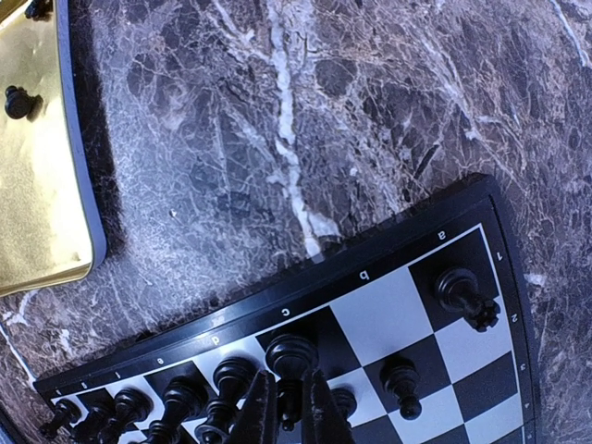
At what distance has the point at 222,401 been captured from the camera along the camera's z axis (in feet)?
0.321

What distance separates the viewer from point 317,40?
0.366 feet

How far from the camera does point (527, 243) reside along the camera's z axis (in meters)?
0.117

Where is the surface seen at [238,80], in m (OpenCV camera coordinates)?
(-0.020, -0.057, 0.117)

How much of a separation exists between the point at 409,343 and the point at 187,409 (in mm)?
98

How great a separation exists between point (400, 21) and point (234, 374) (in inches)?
6.20

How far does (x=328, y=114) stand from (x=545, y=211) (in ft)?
0.360

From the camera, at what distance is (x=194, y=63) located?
118mm

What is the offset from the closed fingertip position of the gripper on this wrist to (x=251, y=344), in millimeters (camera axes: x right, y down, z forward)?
(-15, -4, 24)

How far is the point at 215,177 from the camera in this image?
12.5cm

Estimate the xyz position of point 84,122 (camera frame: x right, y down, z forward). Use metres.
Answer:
(-0.098, -0.048, 0.126)

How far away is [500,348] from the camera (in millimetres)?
110

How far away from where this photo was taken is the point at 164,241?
132mm

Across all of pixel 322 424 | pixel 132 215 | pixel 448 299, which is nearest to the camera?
pixel 322 424

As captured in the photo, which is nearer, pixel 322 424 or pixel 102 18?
pixel 322 424

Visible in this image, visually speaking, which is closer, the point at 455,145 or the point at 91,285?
the point at 455,145

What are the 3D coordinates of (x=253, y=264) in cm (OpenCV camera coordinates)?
(-1.4, 1.7, 13.0)

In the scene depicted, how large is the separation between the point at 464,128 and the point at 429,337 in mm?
85

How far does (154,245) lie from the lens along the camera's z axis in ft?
0.436

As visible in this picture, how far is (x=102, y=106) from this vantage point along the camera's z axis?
0.124 metres

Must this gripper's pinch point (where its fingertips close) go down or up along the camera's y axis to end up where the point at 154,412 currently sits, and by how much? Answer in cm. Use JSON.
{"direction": "down", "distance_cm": 4.4}

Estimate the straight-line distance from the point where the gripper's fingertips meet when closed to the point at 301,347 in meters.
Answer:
0.018

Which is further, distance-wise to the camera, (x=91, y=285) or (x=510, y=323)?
(x=91, y=285)

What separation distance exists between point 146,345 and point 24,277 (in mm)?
100

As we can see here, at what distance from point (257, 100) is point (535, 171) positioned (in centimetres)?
12.5

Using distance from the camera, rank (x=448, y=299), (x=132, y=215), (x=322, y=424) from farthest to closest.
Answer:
(x=132, y=215)
(x=448, y=299)
(x=322, y=424)

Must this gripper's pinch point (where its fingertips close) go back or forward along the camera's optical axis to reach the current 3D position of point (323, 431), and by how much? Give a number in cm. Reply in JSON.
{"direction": "back", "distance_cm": 3.3}
